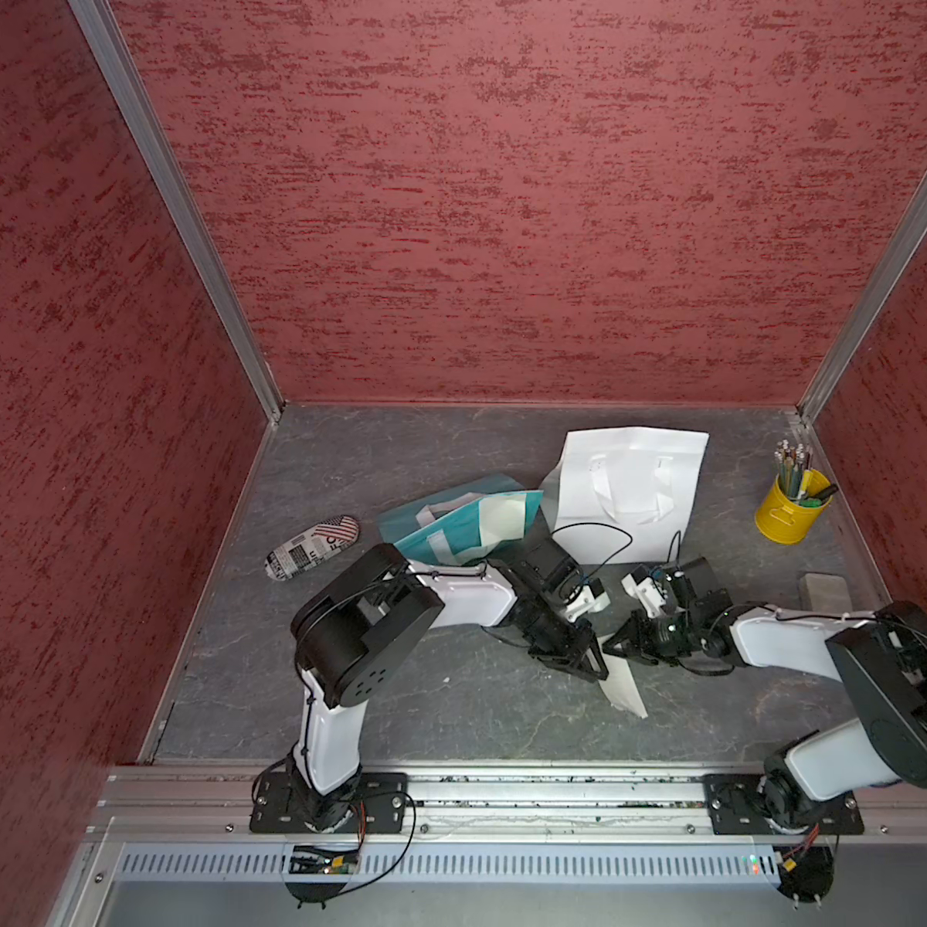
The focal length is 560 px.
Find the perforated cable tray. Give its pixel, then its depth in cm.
(132, 864), 71.5 cm
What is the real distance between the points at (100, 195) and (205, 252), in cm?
20.9
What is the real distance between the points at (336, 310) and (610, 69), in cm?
62.3
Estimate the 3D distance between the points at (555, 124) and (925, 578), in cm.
93.0
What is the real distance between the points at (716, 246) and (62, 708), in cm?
116.2
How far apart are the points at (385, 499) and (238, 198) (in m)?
0.567
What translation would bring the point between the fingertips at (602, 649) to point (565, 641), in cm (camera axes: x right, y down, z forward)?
-6.8, -4.3, -9.5
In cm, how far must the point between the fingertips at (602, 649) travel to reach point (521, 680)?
13.8
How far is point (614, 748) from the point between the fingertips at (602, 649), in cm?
14.2
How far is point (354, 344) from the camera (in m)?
1.138
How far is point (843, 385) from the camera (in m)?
1.165
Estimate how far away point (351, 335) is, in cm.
112.3
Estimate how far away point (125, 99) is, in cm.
78.0
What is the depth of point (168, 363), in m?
0.899
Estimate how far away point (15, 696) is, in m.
0.626
